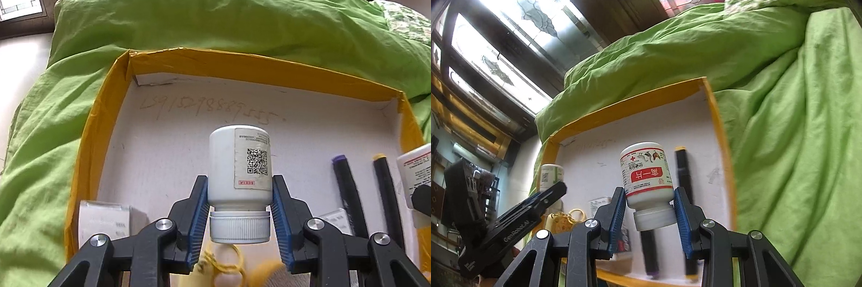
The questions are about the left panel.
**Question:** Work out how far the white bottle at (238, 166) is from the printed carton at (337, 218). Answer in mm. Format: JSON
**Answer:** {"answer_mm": 93}

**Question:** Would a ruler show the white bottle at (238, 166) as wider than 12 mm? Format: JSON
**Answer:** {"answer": true}

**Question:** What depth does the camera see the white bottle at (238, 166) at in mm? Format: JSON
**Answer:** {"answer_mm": 99}

